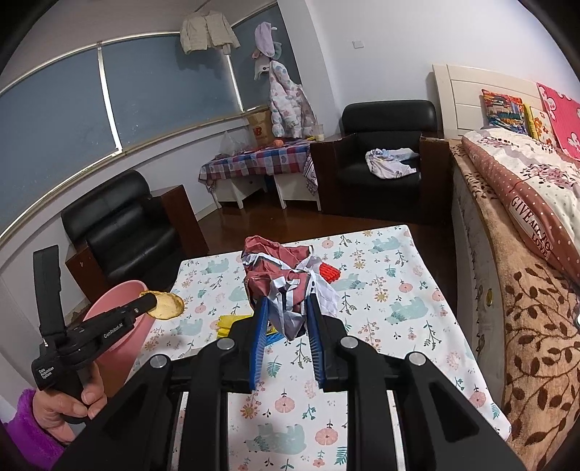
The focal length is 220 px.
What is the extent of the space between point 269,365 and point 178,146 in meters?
2.202

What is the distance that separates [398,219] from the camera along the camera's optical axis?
1.296m

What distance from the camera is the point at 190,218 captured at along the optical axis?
4.440 feet

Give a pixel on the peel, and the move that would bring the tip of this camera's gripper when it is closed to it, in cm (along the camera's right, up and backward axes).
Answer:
[167, 305], offset (-14.8, -3.6, -10.7)

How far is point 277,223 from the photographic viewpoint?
68.09 inches

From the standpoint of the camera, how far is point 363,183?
50.22 inches

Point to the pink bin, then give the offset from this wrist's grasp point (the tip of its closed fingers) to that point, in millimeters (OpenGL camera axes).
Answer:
(120, 294), offset (-424, -85, -307)

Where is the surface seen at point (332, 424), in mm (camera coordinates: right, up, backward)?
(46, -185, -173)

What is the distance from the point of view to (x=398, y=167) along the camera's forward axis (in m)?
1.145

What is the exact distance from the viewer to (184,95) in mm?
1710

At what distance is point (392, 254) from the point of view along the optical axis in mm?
377

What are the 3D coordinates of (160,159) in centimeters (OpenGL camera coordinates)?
(-118.4, 80.2, -172.1)

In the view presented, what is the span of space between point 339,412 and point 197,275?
0.390m

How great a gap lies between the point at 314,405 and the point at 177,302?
0.645 feet

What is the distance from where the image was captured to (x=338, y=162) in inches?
53.22

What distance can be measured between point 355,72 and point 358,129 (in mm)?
577

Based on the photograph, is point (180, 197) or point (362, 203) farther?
point (362, 203)

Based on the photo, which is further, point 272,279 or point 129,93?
point 129,93

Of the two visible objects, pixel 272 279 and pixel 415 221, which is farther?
pixel 415 221
